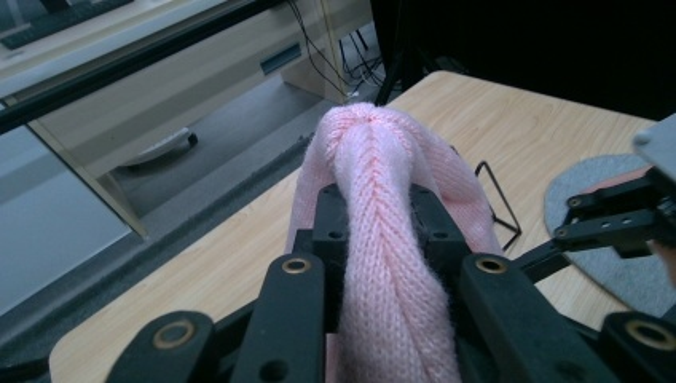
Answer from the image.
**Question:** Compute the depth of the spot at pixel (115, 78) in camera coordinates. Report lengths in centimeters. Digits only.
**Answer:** 86.2

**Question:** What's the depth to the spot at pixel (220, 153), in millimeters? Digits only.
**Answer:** 1749

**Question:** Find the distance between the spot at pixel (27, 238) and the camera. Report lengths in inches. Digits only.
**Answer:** 45.4

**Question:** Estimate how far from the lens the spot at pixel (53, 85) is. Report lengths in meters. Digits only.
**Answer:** 1.027

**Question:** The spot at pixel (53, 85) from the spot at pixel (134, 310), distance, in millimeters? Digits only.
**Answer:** 945

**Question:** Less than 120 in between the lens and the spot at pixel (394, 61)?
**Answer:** Yes.

